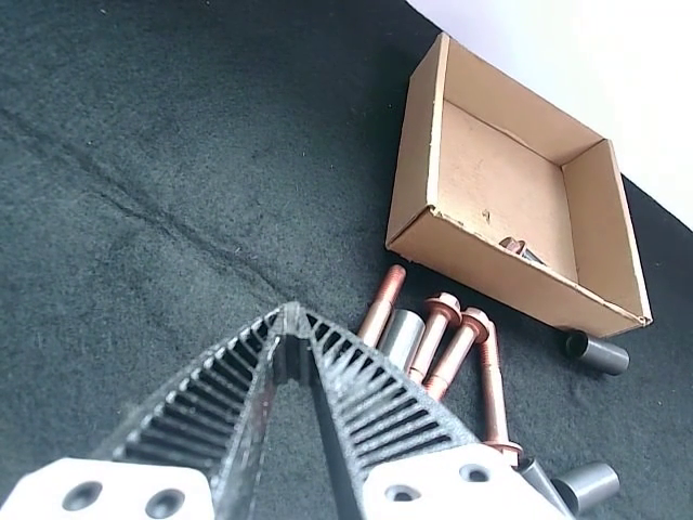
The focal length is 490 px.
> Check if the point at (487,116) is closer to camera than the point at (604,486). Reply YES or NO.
NO
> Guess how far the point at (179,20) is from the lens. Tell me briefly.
Estimated at 15 inches.
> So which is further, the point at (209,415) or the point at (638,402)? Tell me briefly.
The point at (638,402) is further.
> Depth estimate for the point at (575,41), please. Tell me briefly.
22 inches or so.
